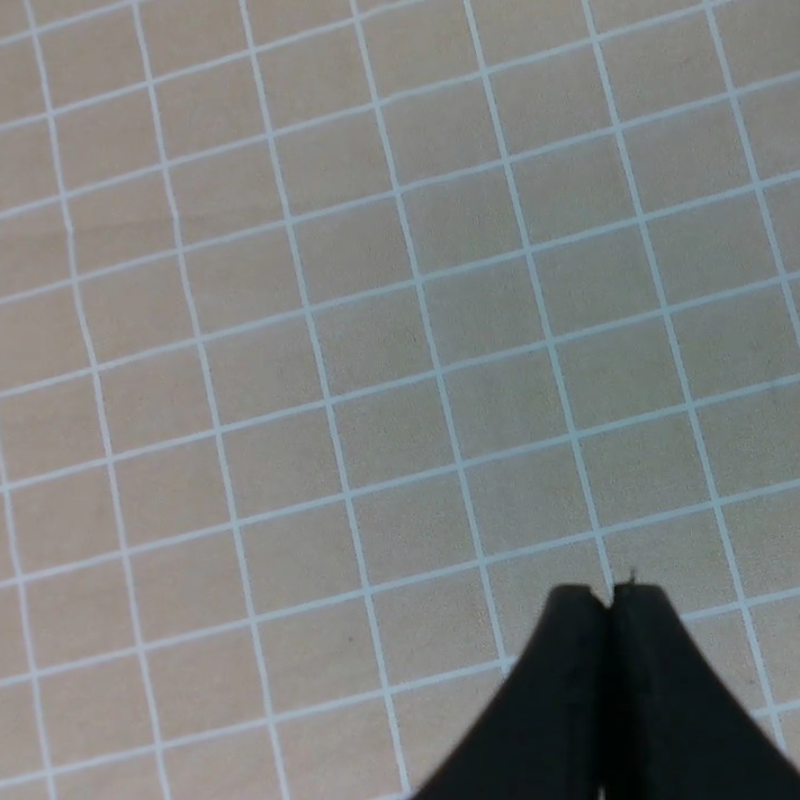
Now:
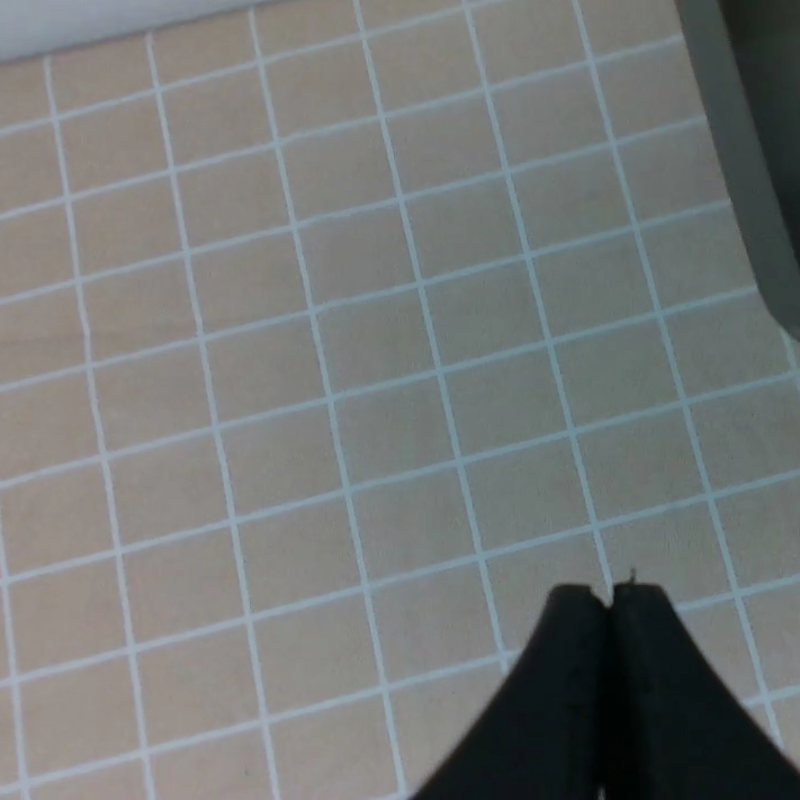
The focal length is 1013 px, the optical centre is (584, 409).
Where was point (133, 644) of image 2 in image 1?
[239, 523]
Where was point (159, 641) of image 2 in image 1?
[264, 521]
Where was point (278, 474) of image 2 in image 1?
[372, 357]
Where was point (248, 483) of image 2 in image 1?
[343, 366]
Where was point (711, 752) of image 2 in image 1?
on the gripper
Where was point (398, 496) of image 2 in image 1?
[492, 378]
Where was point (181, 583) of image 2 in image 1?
[283, 465]
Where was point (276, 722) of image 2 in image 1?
[379, 599]
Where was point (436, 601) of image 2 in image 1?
[531, 482]
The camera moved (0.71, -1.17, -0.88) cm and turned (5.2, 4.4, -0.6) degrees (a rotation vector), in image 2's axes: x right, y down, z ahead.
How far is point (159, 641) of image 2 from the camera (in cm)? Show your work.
In image 1: (264, 521)
Lens distortion: small
Corrected for the turn = (264, 521) rotated by (-5.2, -4.4, 0.6) degrees = (169, 616)
Parallax in y = 616 - 641 = -25 px
Pixels from centre = 616 - 409 = 207 px
Depth = (focal length * move down - pixels from centre * move ahead) / parallax = (1013 * (-1.17) - 207 * (-0.88)) / (-25) = (-1185.21 - (-182.16)) / (-25) = -1003.05 / (-25) = 40.1 cm
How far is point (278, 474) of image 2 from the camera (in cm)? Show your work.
In image 1: (372, 357)
Lens distortion: small
Corrected for the turn = (372, 357) rotated by (-5.2, -4.4, 0.6) degrees = (290, 446)
Parallax in y = 446 - 474 = -28 px
Pixels from centre = 446 - 409 = 37 px
Depth = (focal length * move down - pixels from centre * move ahead) / parallax = (1013 * (-1.17) - 37 * (-0.88)) / (-28) = (-1185.21 - (-32.56)) / (-28) = -1152.65 / (-28) = 41.2 cm
